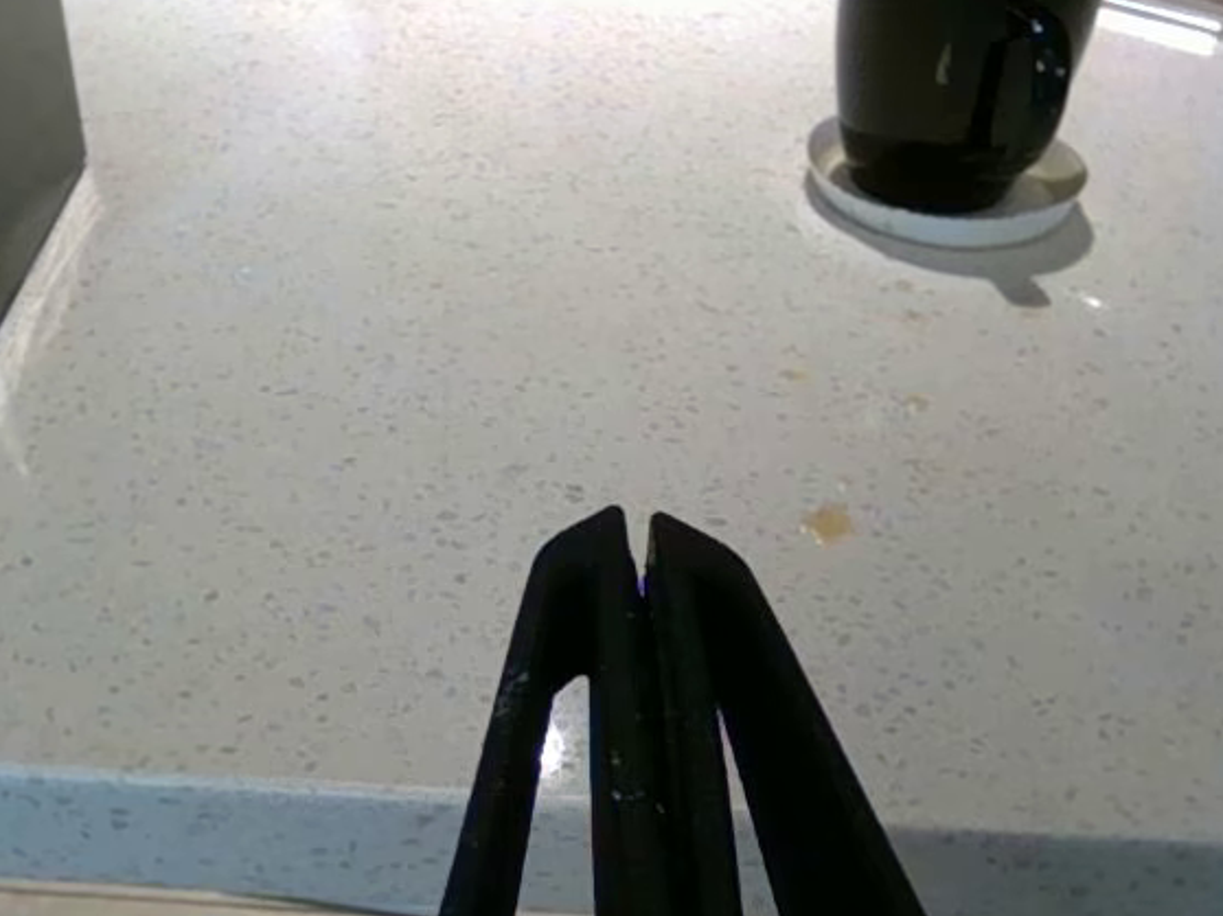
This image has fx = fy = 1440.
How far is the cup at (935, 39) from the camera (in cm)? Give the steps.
Physical span ≈ 8.5 cm
Opposite edges: (838, 22), (1077, 65)
Span in pixels = √((1077 − 838)² + (65 − 22)²) = 243 px
Distance = focal length × physical span ÷ span in pixels = 1440 × 8.5 ÷ 243 = 50.4 cm
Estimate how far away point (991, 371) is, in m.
0.463
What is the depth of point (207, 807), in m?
0.328
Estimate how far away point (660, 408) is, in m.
0.443
